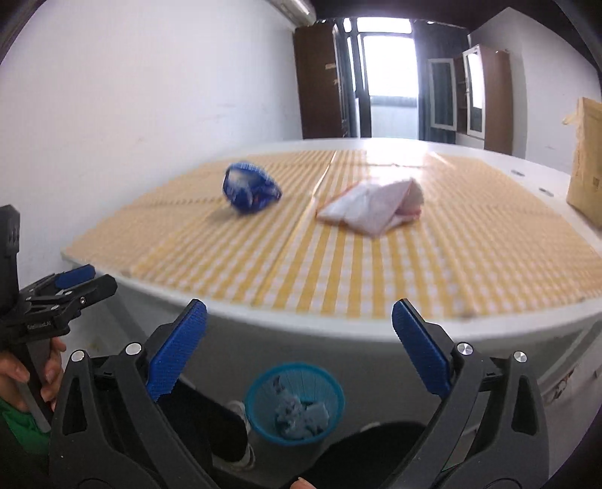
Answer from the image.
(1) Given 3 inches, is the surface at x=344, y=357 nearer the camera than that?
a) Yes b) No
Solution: b
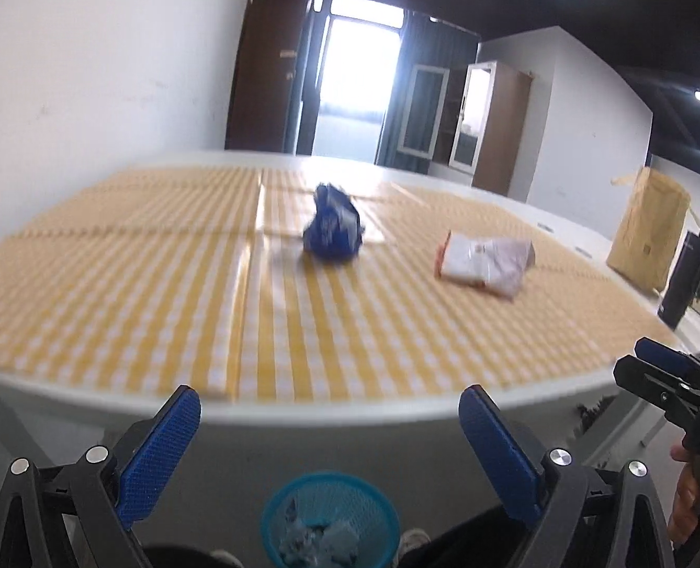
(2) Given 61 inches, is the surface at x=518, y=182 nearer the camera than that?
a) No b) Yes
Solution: a
